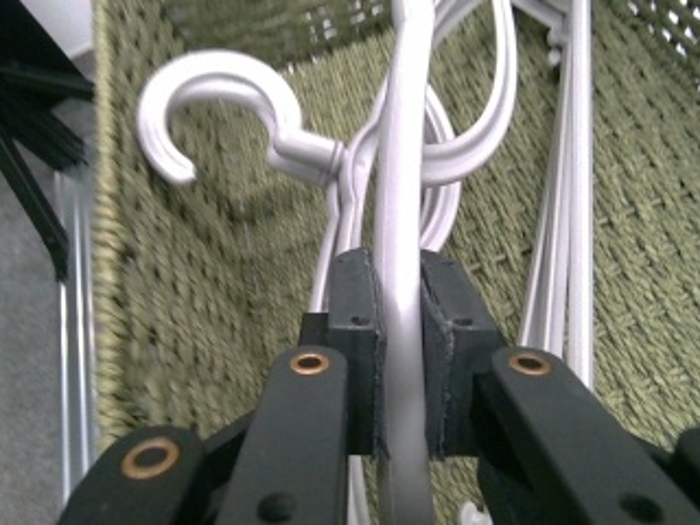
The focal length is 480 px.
A string stretched from the surface at (340, 333) to the surface at (679, 348) would measure 18 centimetres.
The distance between the lens and the surface at (493, 62) is 27 centimetres.
The estimated distance from the surface at (55, 184) to the curled hook at pixel (217, 66) is 120 centimetres.
The Euclidean distance from the surface at (208, 401) to the surface at (530, 97) measures 22 centimetres.
Relative to the camera, the surface at (55, 184) sits at a depth of 117 centimetres.
The distance from the camera to the curled hook at pixel (217, 66) is 19 centimetres.
